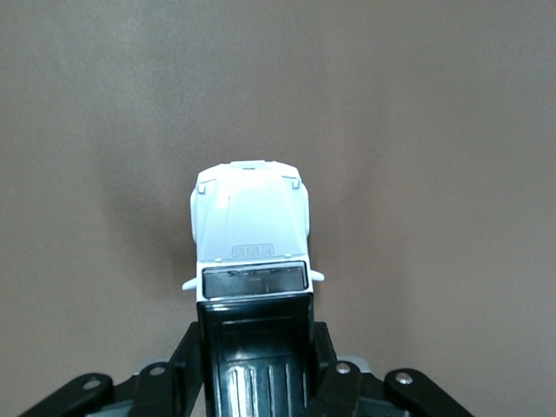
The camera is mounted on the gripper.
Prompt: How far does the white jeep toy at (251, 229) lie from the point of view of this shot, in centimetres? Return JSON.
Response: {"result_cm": 13.8}

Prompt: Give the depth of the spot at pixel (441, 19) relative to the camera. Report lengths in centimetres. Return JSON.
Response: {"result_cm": 17.7}

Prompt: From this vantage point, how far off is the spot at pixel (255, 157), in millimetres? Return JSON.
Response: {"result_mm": 169}

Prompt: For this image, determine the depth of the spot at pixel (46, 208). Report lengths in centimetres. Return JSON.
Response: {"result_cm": 15.6}

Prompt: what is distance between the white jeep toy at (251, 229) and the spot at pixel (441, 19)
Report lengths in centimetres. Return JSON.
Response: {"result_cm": 15.1}

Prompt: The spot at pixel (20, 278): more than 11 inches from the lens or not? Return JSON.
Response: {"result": false}

